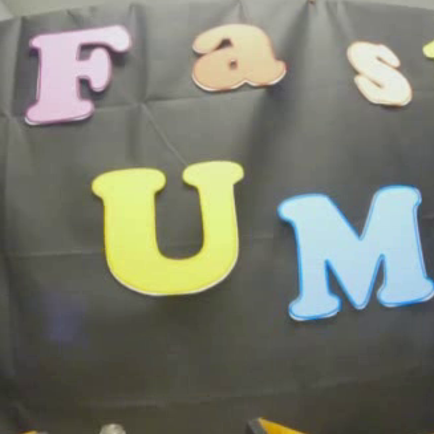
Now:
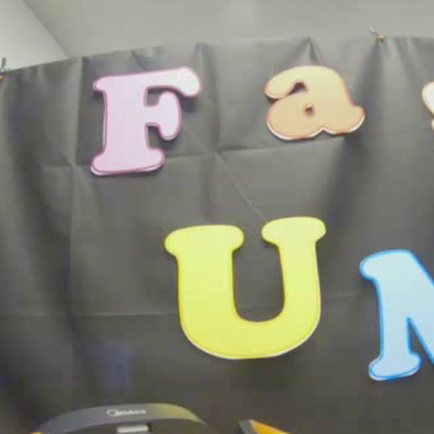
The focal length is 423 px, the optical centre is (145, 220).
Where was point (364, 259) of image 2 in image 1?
[282, 202]
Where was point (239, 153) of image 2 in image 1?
[164, 103]
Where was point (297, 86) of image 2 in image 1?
[223, 43]
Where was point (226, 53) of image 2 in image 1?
[158, 13]
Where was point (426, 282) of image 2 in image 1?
[344, 226]
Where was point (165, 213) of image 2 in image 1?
[93, 158]
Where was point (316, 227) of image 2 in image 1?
[234, 171]
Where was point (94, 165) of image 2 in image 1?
[28, 115]
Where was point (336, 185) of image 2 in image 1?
[256, 133]
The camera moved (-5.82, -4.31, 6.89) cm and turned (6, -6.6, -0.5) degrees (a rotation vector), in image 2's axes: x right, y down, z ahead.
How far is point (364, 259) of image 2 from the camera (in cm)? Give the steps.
Same point in image 1: (282, 202)
Lens distortion: too large to triangulate
Estimated depth ~ 85.0 cm
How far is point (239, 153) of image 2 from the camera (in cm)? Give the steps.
Same point in image 1: (164, 103)
Lens distortion: too large to triangulate
Estimated depth ~ 103.2 cm
